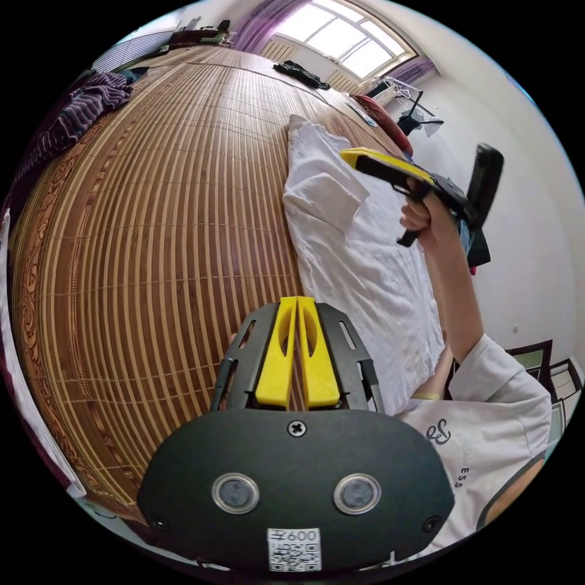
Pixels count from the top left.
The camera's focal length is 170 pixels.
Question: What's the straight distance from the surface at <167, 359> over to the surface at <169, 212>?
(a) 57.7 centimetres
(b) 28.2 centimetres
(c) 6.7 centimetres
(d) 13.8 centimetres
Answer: (b) 28.2 centimetres

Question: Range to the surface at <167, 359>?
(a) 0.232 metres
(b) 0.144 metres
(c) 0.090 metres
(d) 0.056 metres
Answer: (a) 0.232 metres

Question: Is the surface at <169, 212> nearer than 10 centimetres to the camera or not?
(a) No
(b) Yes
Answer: (a) No

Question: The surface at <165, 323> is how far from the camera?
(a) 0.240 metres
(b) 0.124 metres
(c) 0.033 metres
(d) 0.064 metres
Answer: (a) 0.240 metres

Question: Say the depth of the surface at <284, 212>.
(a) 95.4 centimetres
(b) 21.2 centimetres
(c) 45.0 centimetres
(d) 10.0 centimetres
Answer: (c) 45.0 centimetres

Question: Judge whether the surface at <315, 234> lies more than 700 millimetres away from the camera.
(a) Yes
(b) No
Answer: (b) No

